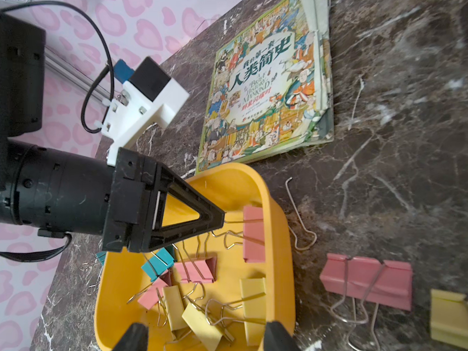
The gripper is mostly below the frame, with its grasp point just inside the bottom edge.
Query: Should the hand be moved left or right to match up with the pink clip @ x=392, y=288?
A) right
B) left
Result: A) right
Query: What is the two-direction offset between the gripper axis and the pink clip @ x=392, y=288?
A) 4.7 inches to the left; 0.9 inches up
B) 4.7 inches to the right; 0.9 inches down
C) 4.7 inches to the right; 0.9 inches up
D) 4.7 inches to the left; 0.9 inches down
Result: B) 4.7 inches to the right; 0.9 inches down
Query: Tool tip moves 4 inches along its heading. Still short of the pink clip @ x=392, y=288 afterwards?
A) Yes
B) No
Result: B) No
